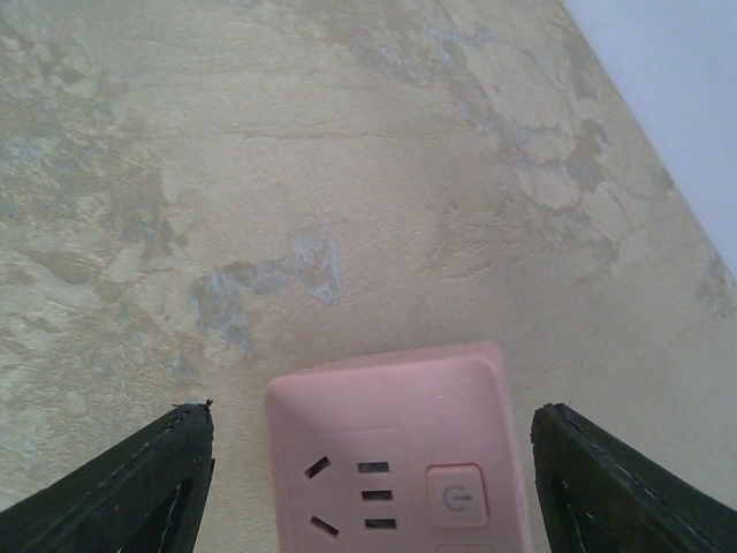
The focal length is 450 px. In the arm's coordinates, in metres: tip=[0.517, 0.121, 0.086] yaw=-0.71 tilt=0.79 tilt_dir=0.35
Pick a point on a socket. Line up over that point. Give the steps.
Socket: pixel (392, 461)
Where the gripper would land: (360, 428)
Gap right in the picture ≈ 0.007 m
Gap up in the picture ≈ -0.007 m
Picture right, in the arm's axes = (cos(yaw), sin(yaw)) = (cos(-0.71), sin(-0.71)) = (0.758, -0.652)
Picture up, in the arm's axes = (-sin(yaw), cos(yaw)) = (0.652, 0.758)
Move = gap right · picture right + gap up · picture up = 0.007 · (0.758, -0.652) + (-0.007) · (0.652, 0.758) = (0.001, -0.010) m
New position = tip + move = (0.517, 0.121) + (0.001, -0.010) = (0.518, 0.111) m
Distance to move = √(0.001² + (-0.010)²) = 0.010 m
Lined up before the move (within 0.02 m)? 0.010 < 0.02, so yes
